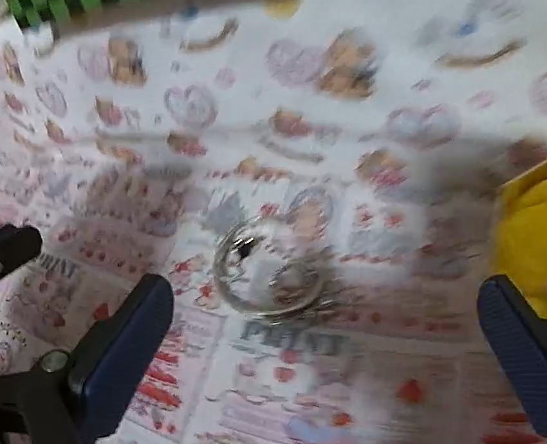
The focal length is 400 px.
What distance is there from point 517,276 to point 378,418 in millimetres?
86

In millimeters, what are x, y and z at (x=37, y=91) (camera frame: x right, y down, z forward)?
(-192, -94, 260)

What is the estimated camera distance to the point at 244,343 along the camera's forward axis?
19.3 cm

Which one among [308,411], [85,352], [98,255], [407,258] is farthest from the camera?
[98,255]

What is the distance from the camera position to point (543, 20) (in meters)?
0.118

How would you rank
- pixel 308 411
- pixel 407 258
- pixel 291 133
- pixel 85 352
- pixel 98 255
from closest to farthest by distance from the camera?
1. pixel 85 352
2. pixel 308 411
3. pixel 407 258
4. pixel 291 133
5. pixel 98 255

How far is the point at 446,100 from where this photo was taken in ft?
0.554

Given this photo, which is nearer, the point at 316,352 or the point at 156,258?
the point at 316,352

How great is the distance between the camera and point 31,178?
33.6 cm

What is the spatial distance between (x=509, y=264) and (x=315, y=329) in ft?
0.314

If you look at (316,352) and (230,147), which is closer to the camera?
(316,352)

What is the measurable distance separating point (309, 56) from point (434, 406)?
0.170 metres

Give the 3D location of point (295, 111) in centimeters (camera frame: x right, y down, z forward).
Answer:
(1.1, -5.8, 20.2)

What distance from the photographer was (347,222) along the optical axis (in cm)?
22.1

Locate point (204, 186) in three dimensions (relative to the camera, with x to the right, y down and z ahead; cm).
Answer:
(-4.7, -2.3, 26.6)

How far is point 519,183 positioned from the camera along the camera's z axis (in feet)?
0.544

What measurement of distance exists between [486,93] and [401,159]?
0.064 metres

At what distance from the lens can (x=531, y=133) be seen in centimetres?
16.6

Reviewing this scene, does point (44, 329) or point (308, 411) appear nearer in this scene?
point (308, 411)

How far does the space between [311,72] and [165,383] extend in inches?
6.79

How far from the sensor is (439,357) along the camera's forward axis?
6.39 inches

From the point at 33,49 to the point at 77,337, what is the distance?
0.196m

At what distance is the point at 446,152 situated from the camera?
0.194 metres
